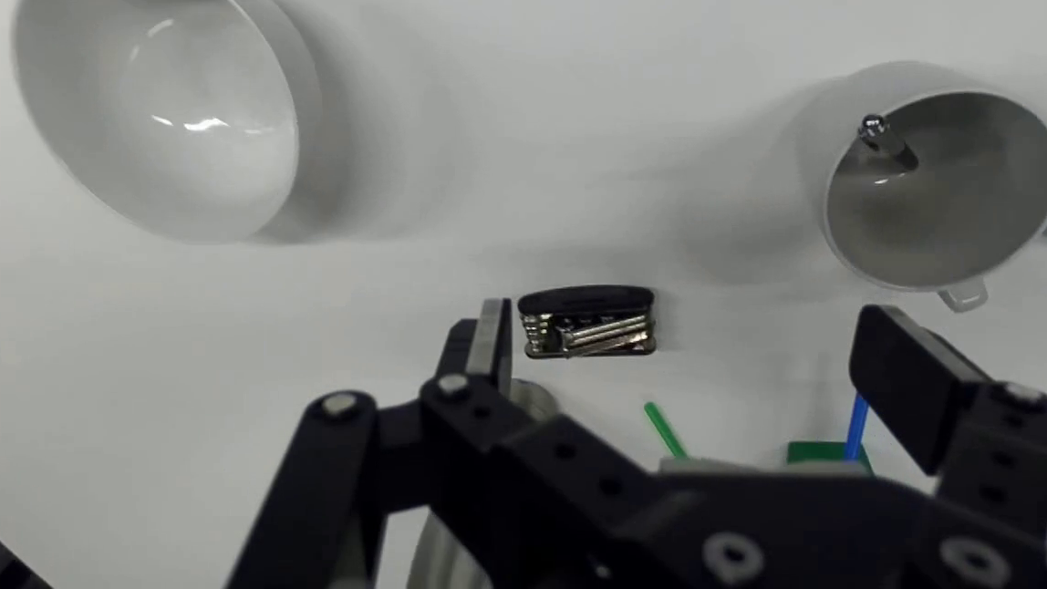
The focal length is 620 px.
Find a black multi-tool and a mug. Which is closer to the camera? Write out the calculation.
Black multi-tool: pixel (587, 323), depth: about 40.2 cm
Mug: pixel (957, 207), depth: about 30.7 cm
Compare the depths: 30.7 < 40.2
Closer to the camera: mug
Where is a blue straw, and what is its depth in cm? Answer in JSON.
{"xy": [856, 428], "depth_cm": 37.2}
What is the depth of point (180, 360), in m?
0.513
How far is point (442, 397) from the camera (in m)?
0.112
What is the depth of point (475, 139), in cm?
38.1
